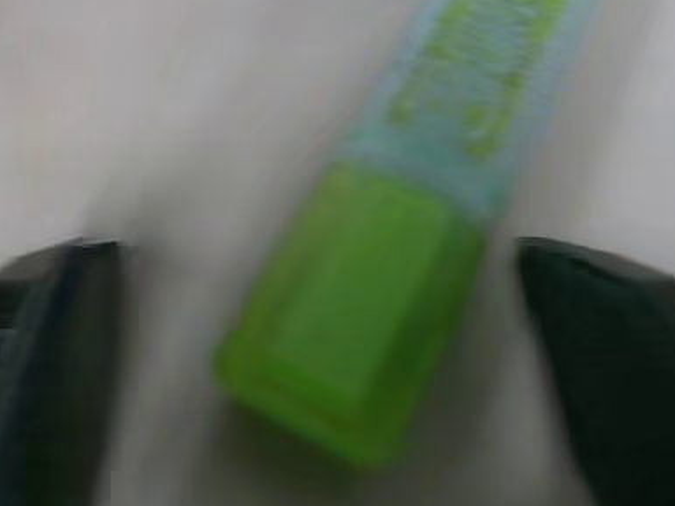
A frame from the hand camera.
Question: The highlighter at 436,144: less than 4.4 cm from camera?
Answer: No

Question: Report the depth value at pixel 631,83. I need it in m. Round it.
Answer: About 0.11 m

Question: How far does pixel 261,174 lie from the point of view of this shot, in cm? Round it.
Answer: About 10 cm

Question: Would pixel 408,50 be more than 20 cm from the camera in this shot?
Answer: No

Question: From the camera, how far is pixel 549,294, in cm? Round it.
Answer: About 9 cm

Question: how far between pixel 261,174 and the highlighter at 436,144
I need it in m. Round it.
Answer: About 0.03 m

